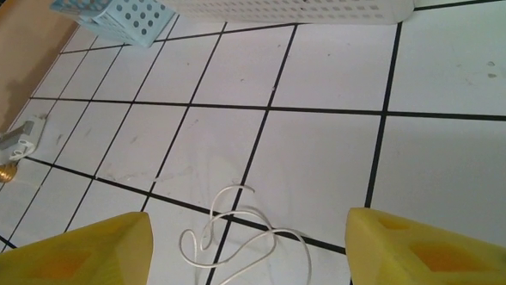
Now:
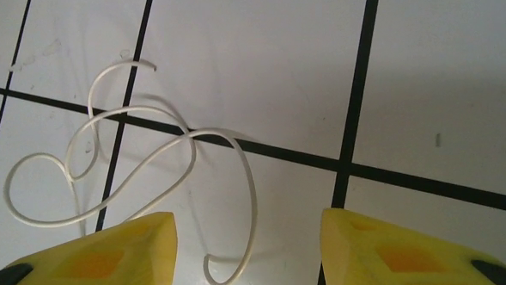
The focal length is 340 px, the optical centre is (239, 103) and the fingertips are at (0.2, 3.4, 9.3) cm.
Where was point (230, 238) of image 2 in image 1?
out of view
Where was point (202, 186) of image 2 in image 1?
[277, 262]
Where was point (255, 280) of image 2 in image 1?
out of view
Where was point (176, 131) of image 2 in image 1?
[264, 228]
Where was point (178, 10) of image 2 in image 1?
[270, 160]
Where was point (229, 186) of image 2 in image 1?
[295, 263]
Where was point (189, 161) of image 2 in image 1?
[271, 246]
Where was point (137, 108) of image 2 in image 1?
[240, 212]
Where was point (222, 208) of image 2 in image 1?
[290, 276]
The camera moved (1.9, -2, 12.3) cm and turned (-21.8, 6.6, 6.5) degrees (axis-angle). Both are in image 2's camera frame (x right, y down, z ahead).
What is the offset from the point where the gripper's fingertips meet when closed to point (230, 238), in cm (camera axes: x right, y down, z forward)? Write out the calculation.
Same point in image 1: out of view, so can't triangulate
Depth ≈ 12.2 cm
Right of the camera = (x - centre x) × depth / focal length = (230 - 239) × 12.2 / 340 = -0.3 cm
Down from the camera = (y - centre y) × depth / focal length = (238 - 103) × 12.2 / 340 = 4.8 cm
From the fingertips = (right, down, depth) - fingertips = (-0.3, 4.8, 12.2) - (0.2, 3.4, 9.3) = (-0.5, 1.4, 2.9) cm
Would the fingertips close on that exact spot? no
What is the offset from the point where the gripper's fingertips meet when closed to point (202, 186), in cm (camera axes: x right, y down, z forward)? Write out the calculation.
Same point in image 1: (277, 262)
Lens distortion: small
Without the rotation = (277, 262) rotated by (21.8, -6.6, -6.5) degrees = (245, 119)
Shift in y = 119 - 186 = -67 px
Pixels from centre = 119 - 103 = 16 px
Depth = (focal length × move down - pixels from centre × move ahead) / shift = (340 × (-2) - 16 × 12.3) / (-67) = (-680 - 196.8) / (-67) = -876.8 / (-67) = 13.1 cm
Right of the camera = (x - centre x) × depth / focal length = (202 - 239) × 13.1 / 340 = -1.4 cm
Down from the camera = (y - centre y) × depth / focal length = (186 - 103) × 13.1 / 340 = 3.2 cm
From the fingertips = (right, down, depth) - fingertips = (-1.4, 3.2, 13.1) - (0.2, 3.4, 9.3) = (-1.6, -0.2, 3.8) cm
Would the fingertips close on that exact spot? no
